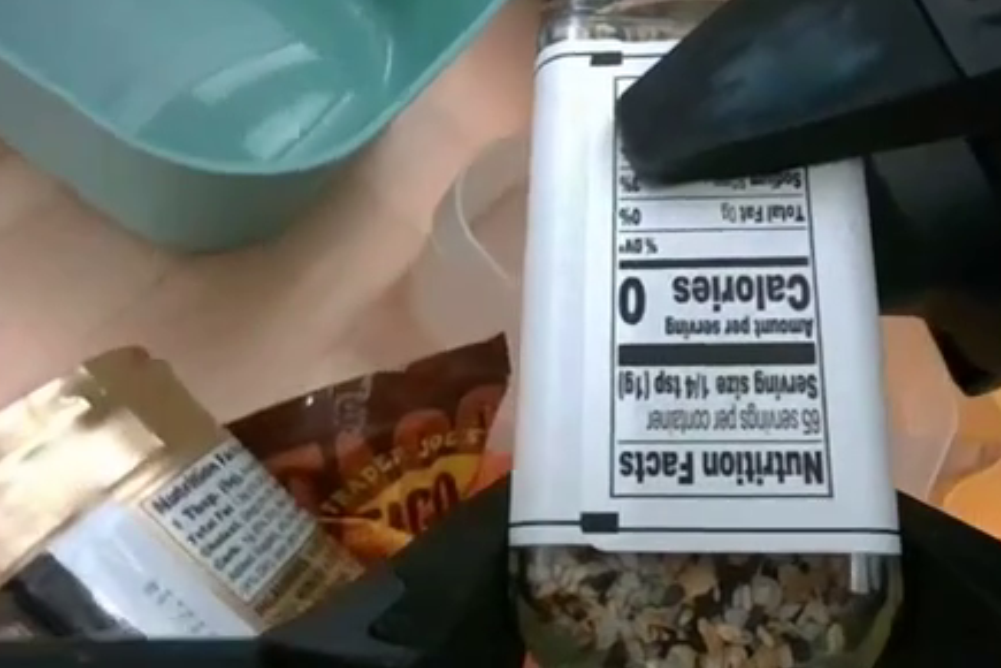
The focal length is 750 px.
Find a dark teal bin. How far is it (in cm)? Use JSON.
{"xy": [187, 77], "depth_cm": 22.7}
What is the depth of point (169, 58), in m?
0.225
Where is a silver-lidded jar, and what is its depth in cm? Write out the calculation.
Location: (703, 537)
Edge pixels: (521, 384), (882, 384)
Size in the image = 882 - 521 = 361 px
Real size: about 3.9 cm
Distance = focal length * real size / size in the image = 750 * 3.9 / 361 = 8.1 cm
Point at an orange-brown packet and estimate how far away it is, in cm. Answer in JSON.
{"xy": [371, 445], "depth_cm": 20.1}
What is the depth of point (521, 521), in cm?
7.8
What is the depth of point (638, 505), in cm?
7.6
